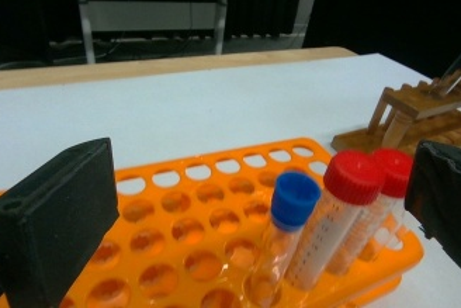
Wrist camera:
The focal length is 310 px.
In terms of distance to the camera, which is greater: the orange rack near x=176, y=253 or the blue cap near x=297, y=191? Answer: The orange rack is the more distant one.
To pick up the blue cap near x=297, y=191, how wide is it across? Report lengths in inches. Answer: 0.5 in
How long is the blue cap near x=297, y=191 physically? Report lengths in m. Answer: About 0.021 m.
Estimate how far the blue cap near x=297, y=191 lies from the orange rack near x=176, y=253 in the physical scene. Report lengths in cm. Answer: 8.0 cm or so.
